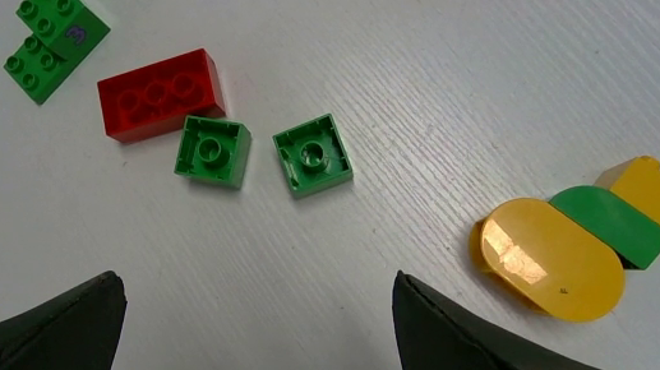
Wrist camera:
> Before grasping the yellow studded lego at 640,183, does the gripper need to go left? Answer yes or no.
no
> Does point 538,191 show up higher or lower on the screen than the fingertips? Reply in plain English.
In the picture, point 538,191 appears higher than the fingertips.
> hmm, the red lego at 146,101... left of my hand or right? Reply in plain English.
In this image, the red lego at 146,101 sits on the gripper's left.
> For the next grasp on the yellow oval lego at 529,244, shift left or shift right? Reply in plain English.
The lateral correction needed for the yellow oval lego at 529,244 is to the right.
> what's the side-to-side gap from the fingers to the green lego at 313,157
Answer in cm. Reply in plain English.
In the left-right direction, the green lego at 313,157 is displaced from the claw by 2.4cm right.
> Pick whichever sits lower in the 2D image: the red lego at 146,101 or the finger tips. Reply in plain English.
In the 2D image, the finger tips appear lower than the red lego at 146,101.
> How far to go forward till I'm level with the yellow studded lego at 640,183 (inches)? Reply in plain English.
Looking down the gripper's axis, the fingertips are behind the yellow studded lego at 640,183 by 2.7in.
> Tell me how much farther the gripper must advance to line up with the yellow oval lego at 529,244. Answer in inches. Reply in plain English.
In the pointing direction, the distance still to close between the jaws and the yellow oval lego at 529,244 is 2.1in.
